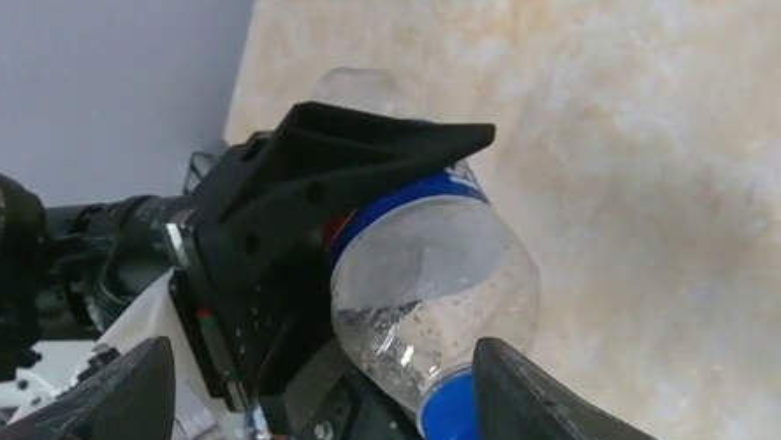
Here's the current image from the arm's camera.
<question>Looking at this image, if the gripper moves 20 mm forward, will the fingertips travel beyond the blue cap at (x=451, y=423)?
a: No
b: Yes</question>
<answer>b</answer>
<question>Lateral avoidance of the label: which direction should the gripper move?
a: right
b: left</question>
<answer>b</answer>
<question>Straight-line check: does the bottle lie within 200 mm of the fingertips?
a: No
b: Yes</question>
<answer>b</answer>
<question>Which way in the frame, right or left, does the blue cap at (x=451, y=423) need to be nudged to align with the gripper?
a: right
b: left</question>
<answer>b</answer>
